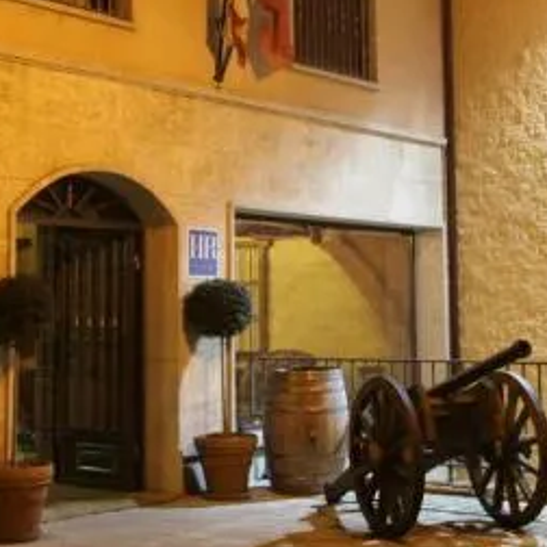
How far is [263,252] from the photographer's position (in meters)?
15.4

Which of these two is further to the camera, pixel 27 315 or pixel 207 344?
pixel 207 344

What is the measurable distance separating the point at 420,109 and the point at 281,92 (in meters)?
2.30

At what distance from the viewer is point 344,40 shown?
39.8 feet

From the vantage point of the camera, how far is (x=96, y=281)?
10057mm

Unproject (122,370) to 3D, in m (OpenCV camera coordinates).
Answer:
(-1.21, 0.77, 10.04)

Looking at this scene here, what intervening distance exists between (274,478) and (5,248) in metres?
2.89

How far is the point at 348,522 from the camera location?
340 inches

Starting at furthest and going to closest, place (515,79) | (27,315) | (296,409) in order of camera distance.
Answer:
(515,79)
(296,409)
(27,315)

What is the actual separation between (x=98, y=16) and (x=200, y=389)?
10.0ft

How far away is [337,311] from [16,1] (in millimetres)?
7156

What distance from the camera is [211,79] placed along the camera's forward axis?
10.2 meters

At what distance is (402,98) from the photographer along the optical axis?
1250 centimetres

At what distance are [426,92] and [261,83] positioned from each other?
271cm

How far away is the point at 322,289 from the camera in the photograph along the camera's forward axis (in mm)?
15136

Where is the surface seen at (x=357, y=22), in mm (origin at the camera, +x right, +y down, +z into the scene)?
(835, -2499, 12229)

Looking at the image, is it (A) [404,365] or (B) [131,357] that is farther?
(A) [404,365]

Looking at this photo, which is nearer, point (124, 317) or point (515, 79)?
point (124, 317)

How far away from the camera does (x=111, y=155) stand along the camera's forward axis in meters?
9.31

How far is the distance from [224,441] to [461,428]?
88.8 inches

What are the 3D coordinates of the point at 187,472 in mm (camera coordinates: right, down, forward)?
(-671, 1538, 9833)

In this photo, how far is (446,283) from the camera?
12.9m

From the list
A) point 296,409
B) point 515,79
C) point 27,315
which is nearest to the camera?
point 27,315
